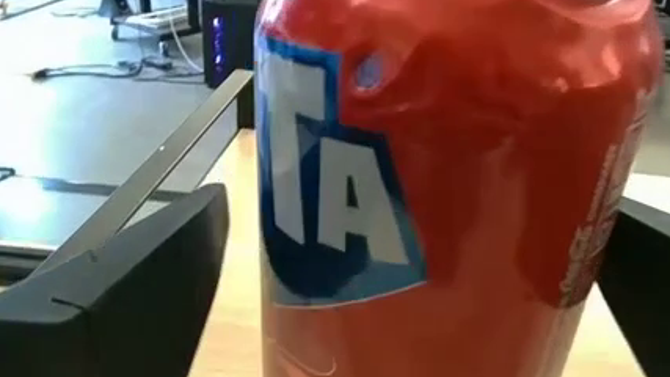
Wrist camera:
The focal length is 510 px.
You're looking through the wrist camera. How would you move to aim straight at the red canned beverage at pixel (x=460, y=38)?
0.1 inches to the right and 1.7 inches up, roughly.

